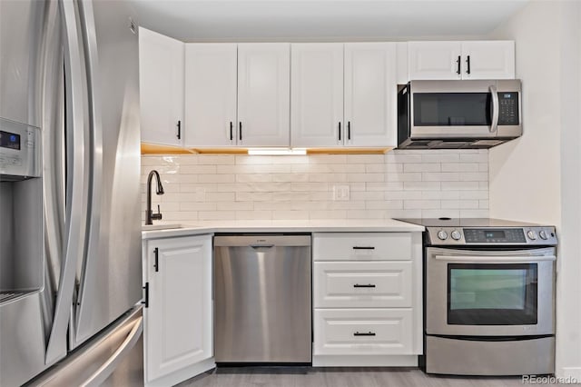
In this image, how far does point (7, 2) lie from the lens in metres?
0.60

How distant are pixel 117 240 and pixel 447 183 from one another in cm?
264

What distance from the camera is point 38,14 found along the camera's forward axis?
66 centimetres

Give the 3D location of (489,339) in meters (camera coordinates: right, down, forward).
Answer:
(1.21, 0.88, 2.30)

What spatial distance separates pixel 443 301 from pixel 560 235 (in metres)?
0.77

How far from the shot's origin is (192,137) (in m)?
2.63

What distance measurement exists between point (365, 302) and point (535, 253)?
3.41 ft

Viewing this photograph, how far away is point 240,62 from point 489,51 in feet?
5.75

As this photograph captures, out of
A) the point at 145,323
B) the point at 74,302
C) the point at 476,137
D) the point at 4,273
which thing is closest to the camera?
the point at 4,273

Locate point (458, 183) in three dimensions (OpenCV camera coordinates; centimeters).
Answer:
(133, -8, 301)

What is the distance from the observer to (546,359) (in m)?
2.27

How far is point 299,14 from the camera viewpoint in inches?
103

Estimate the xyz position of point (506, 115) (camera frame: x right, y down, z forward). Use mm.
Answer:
(1442, -519, 2547)

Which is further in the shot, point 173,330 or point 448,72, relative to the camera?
point 448,72

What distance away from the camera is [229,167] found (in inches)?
118

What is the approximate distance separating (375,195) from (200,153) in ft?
4.64

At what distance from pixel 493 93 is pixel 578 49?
486 mm

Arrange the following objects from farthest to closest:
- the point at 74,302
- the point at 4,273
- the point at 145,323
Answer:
the point at 145,323, the point at 74,302, the point at 4,273

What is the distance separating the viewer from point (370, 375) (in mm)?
2373

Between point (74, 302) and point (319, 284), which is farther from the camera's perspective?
point (319, 284)

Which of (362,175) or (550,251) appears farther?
(362,175)

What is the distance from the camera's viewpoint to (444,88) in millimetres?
2566

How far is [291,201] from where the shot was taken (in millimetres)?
3006
